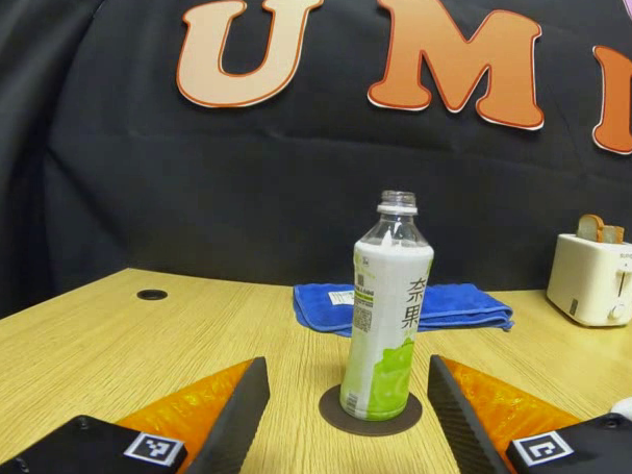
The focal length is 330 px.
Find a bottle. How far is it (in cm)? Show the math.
Pixel: (388, 312)
Opposite edges: (353, 303), (420, 310)
Apparent size = √((420 − 353)² + (310 − 303)²) = 67 px
Physical size ≈ 4.9 cm
Distance from the camera = focal length × physical size ÷ apparent size = 330 × 4.9 ÷ 67 = 24.1 cm
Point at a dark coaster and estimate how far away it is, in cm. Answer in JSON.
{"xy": [373, 426], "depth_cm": 22.5}
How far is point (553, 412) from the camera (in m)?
0.082
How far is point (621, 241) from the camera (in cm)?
47.6
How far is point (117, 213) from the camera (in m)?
0.608
